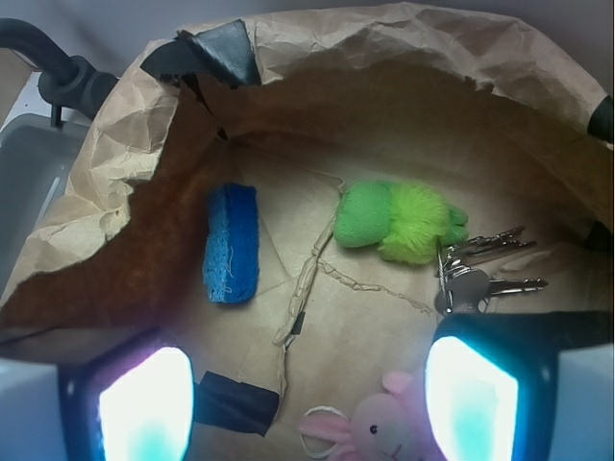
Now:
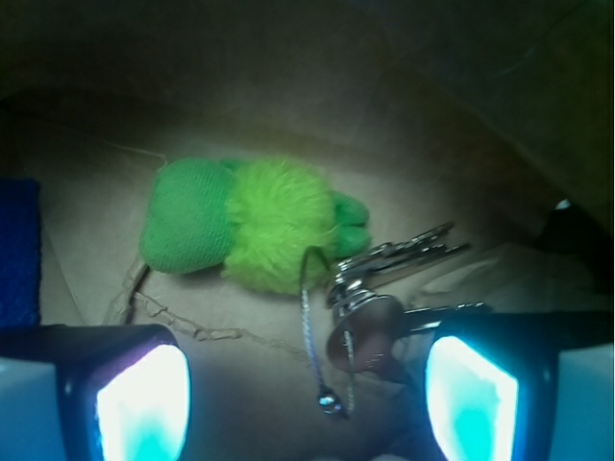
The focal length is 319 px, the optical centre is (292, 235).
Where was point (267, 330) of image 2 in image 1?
[397, 287]
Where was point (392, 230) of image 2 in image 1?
[482, 229]
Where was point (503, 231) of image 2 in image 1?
[560, 234]
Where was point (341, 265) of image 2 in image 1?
[451, 248]
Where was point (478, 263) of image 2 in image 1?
[539, 252]
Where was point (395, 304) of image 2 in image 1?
[482, 276]
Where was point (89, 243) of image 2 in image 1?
[288, 227]
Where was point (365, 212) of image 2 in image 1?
[466, 217]
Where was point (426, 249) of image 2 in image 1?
[505, 242]
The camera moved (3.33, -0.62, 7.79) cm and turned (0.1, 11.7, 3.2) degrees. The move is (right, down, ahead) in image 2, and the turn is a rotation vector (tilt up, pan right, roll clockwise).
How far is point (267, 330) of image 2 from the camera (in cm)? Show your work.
In image 1: (397, 287)
Lens distortion: small
Corrected for the turn = (397, 287) rotated by (-0.1, -11.7, -3.2) degrees = (331, 281)
Parallax in x = 331 - 267 = 64 px
Pixels from centre = 331 - 292 = 39 px
Depth = (focal length × move right - pixels from centre × move ahead) / parallax = (319 × 3.33 - 39 × 7.79) / 64 = (1062.27 - 303.81) / 64 = 758.46 / 64 = 11.9 cm
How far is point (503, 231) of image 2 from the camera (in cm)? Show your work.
In image 1: (560, 234)
Lens distortion: too large to triangulate
Depth by eye ≈ 11.9 cm
